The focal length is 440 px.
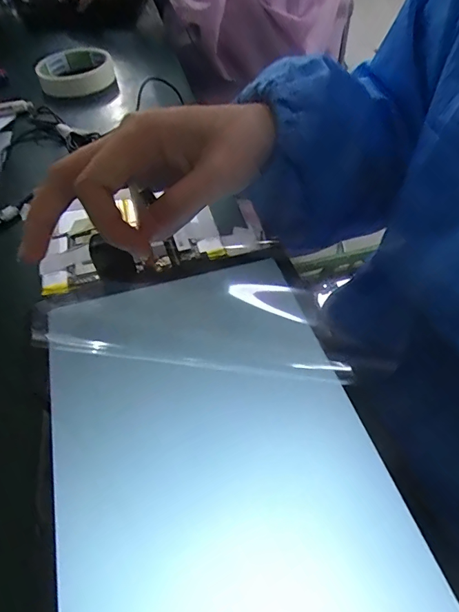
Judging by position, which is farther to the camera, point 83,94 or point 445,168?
point 83,94

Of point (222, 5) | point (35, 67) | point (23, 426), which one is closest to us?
point (23, 426)

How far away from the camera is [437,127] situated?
228mm

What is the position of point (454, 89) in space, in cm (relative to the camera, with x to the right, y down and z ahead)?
(11.4, -11.0, 22.1)

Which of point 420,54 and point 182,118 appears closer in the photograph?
point 182,118

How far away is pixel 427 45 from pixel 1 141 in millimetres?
380

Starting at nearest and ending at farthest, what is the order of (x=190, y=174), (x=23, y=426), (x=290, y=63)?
(x=190, y=174)
(x=290, y=63)
(x=23, y=426)

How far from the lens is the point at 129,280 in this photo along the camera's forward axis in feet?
0.840

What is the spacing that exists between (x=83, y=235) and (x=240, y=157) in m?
0.162

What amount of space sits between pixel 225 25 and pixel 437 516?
621mm

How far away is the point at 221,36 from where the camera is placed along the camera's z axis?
59.4 centimetres

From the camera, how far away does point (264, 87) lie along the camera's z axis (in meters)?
0.248

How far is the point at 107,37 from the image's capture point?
0.639m

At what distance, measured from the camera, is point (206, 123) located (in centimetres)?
21.3

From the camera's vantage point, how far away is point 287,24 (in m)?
0.604

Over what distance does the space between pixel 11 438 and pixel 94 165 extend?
0.306 meters

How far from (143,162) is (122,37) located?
590 mm

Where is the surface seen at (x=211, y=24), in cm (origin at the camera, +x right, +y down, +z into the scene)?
(-2.4, -38.6, 59.7)

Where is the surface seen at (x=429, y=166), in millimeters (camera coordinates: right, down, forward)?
(110, -77, 240)

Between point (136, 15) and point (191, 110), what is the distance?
27.20 inches

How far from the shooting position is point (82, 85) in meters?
0.496

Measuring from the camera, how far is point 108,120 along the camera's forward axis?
506 millimetres

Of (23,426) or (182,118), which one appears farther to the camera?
(23,426)
